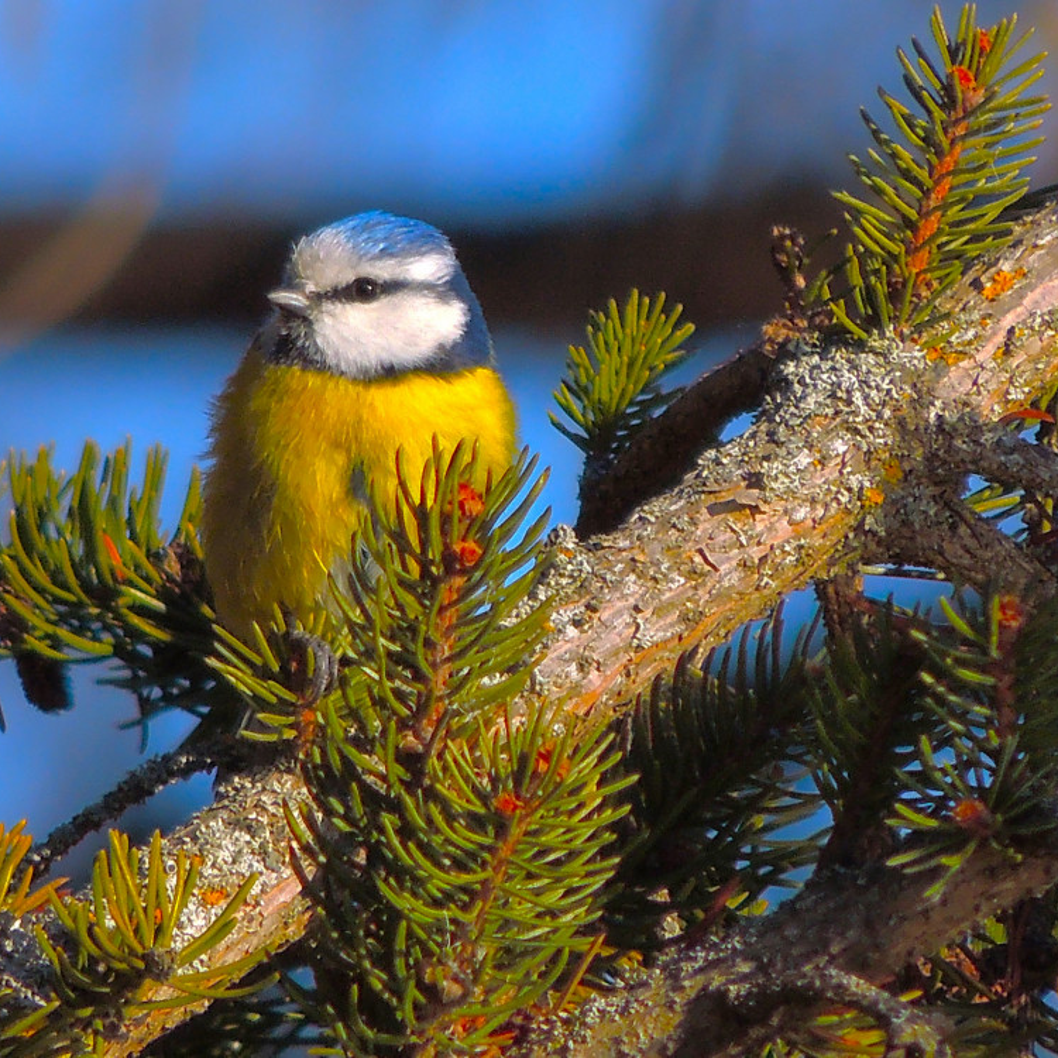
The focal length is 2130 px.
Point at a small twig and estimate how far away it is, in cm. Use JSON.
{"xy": [133, 794], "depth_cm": 32.9}
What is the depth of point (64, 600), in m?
0.352
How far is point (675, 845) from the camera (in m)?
0.294
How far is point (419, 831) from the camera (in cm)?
25.8
